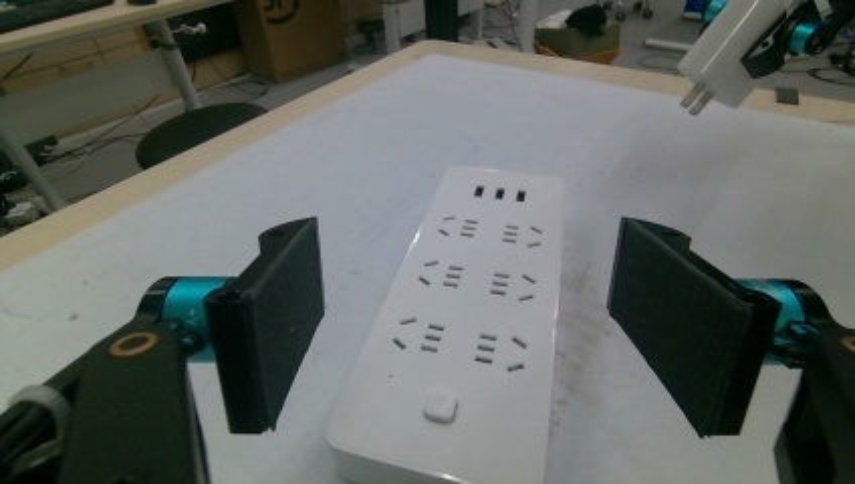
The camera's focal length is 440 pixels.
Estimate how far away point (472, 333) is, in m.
0.21
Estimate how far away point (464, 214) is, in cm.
27.8
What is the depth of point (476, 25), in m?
2.26
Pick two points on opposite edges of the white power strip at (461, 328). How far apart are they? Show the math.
Actual size ≈ 8.4 cm
Edges: (376, 322), (553, 336)
Size in the image = sqrt((553 - 376)^2 + (336 - 322)^2) = 178 px
